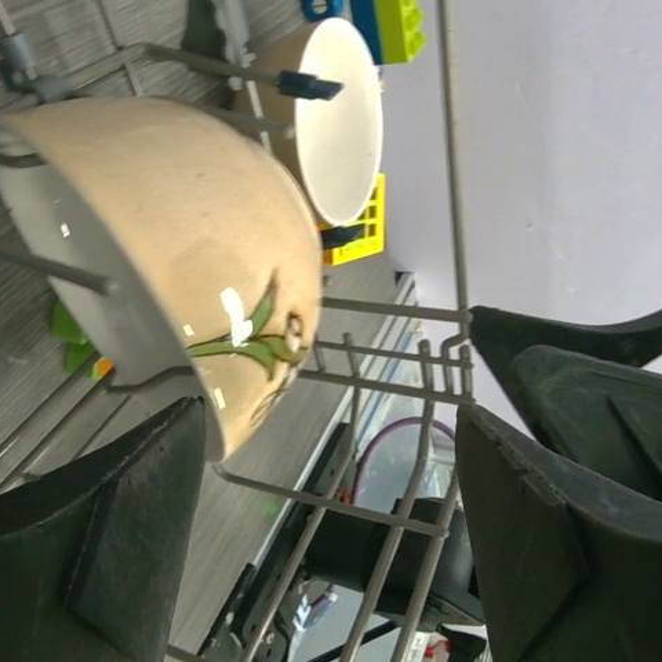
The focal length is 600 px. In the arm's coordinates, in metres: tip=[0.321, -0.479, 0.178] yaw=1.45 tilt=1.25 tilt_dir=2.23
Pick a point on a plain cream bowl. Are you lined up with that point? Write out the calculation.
Plain cream bowl: at (331, 157)
Going straight down, the gripper lands at: (256, 397)
Offset right in the picture ≈ 0.214 m
Offset up in the picture ≈ 0.096 m
Picture right, in the arm's axes = (cos(yaw), sin(yaw)) = (cos(1.45), sin(1.45)) = (0.121, 0.993)
Picture up, in the arm's axes = (-sin(yaw), cos(yaw)) = (-0.993, 0.121)
Move = offset right · picture right + offset up · picture up = 0.214 · (0.121, 0.993) + 0.096 · (-0.993, 0.121) = (-0.069, 0.224) m
New position = tip + move = (0.321, -0.479) + (-0.069, 0.224) = (0.252, -0.255) m
Distance to move = √((-0.069)² + 0.224²) = 0.234 m
Lined up (within 0.02 m)? 0.234 ≥ 0.02, so no
